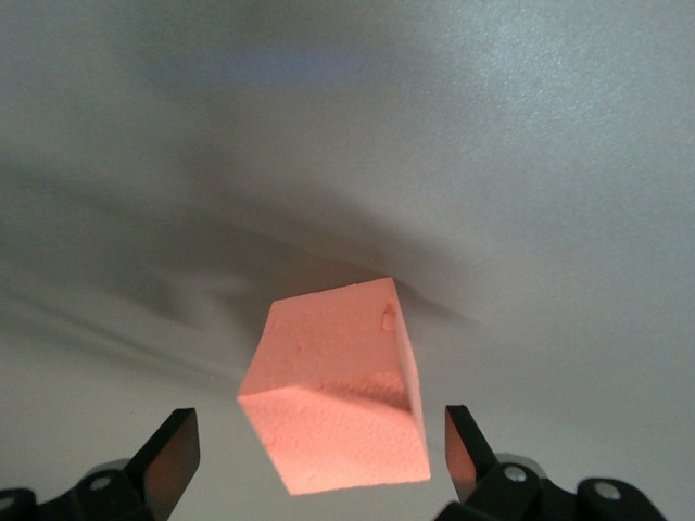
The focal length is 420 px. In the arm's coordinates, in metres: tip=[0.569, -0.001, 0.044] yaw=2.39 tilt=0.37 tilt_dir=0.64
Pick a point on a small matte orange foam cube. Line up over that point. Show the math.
Small matte orange foam cube: at (329, 396)
Spot straight below the gripper: (322, 415)
Offset right in the picture ≈ 0.005 m
Offset up in the picture ≈ 0.021 m
Picture right, in the arm's axes = (cos(yaw), sin(yaw)) = (cos(2.39), sin(2.39)) = (-0.731, 0.683)
Picture up, in the arm's axes = (-sin(yaw), cos(yaw)) = (-0.683, -0.731)
Move = offset right × picture right + offset up × picture up = 0.005 × (-0.731, 0.683) + 0.021 × (-0.683, -0.731) = (-0.018, -0.012) m
Goal = tip + move = (0.569, -0.001) + (-0.018, -0.012) = (0.551, -0.013) m
Distance to move = √((-0.018)² + (-0.012)²) = 0.022 m
Lined up to begin with (within 0.02 m)? 0.022 ≥ 0.02, so no
